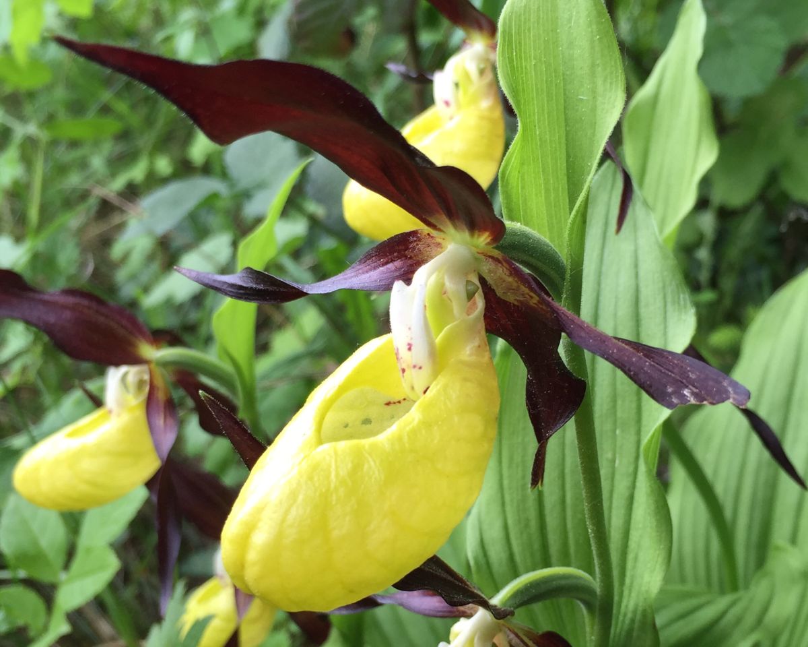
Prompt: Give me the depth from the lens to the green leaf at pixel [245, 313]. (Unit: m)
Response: 0.164 meters

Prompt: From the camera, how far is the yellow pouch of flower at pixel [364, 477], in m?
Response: 0.101 meters

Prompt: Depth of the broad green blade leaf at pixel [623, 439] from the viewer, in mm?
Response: 134 millimeters

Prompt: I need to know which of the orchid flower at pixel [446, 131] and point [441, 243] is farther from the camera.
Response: The orchid flower at pixel [446, 131]

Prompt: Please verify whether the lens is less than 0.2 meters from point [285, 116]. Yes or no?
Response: Yes

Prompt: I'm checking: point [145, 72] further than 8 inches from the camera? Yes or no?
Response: No

